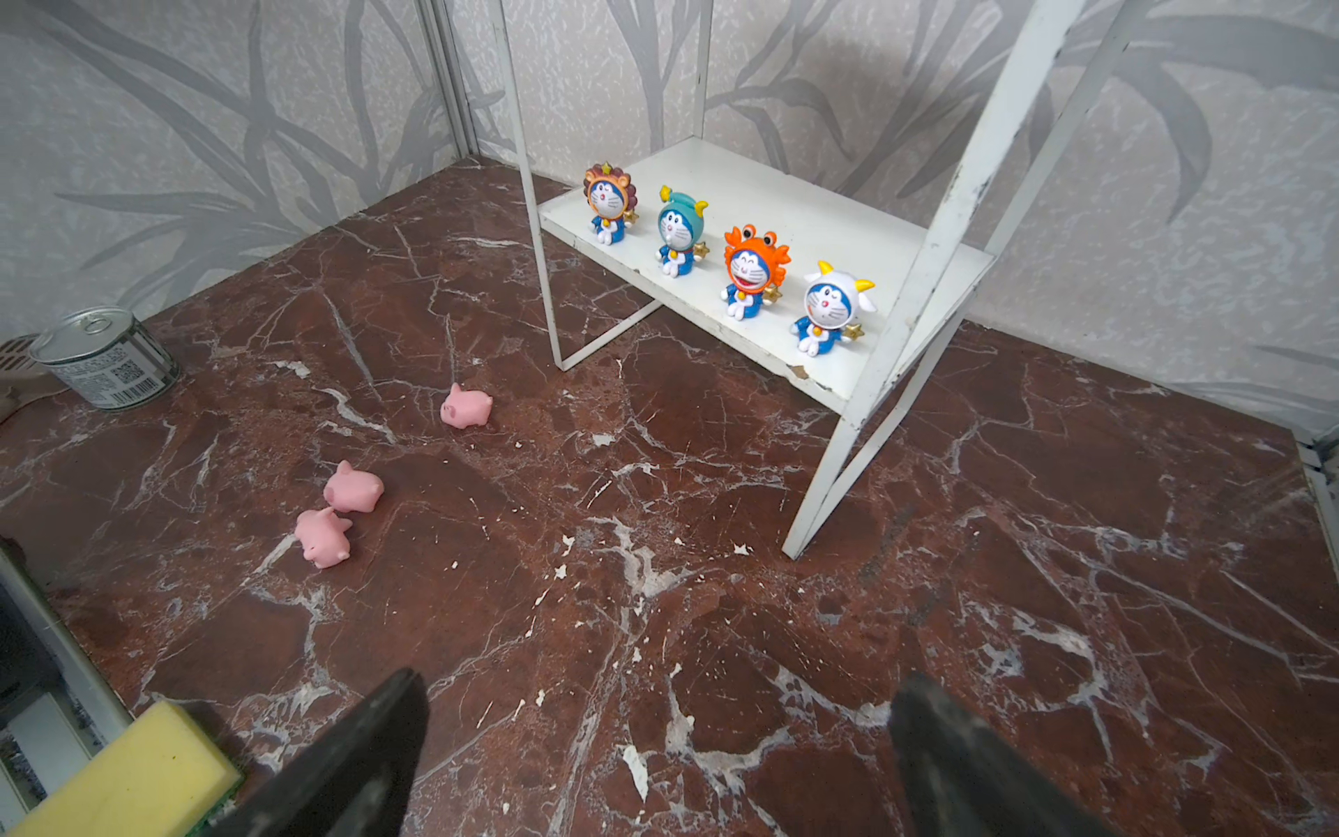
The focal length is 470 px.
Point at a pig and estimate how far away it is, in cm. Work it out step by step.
Location: (356, 489)
Opposite edges: (329, 479), (375, 503)
Span in pixels = √((375 - 329)² + (503 - 479)²) = 52 px
True span ≈ 4.2 cm
Distance from the camera = focal length × true span / span in pixels = 470 × 4.2 / 52 = 38.0 cm
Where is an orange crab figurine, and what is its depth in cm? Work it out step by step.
Location: (755, 259)
Opposite edges: (753, 316), (758, 235)
Span in pixels = √((758 - 753)² + (316 - 235)²) = 81 px
True span ≈ 4.6 cm
Distance from the camera = focal length × true span / span in pixels = 470 × 4.6 / 81 = 26.7 cm
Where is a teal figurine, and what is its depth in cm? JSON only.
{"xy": [681, 224], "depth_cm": 29.6}
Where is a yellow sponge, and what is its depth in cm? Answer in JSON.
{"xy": [146, 789], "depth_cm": 26.2}
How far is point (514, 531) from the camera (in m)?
0.386
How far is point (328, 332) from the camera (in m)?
0.536
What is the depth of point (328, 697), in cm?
31.2
